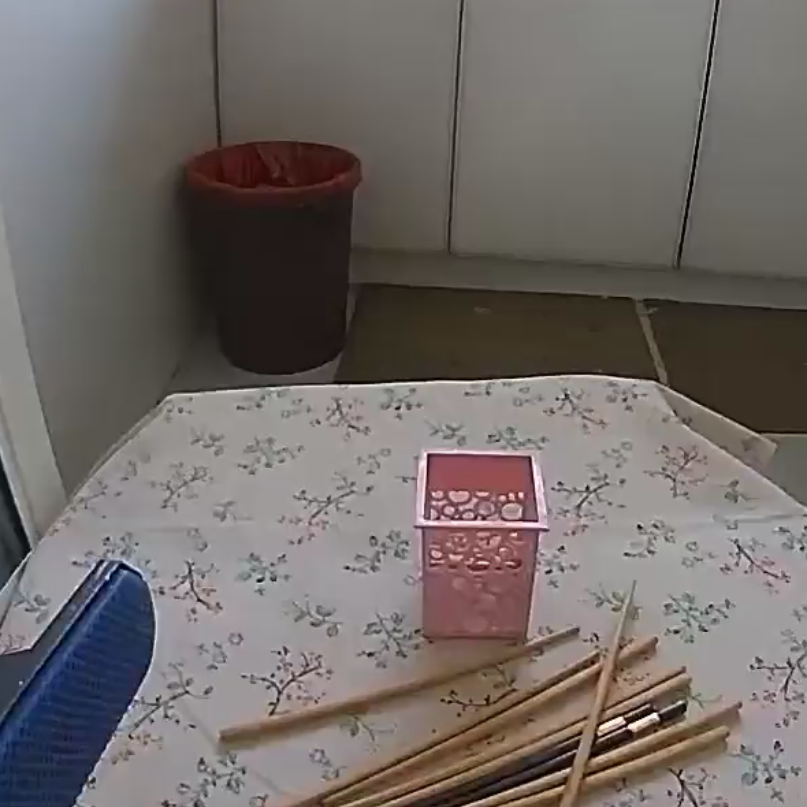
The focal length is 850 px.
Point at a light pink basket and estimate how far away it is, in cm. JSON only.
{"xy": [488, 580], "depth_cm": 49.8}
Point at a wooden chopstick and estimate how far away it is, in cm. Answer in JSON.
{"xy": [428, 680], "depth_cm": 48.9}
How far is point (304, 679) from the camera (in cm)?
48.4
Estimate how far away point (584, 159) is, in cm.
138.1
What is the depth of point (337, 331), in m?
1.30
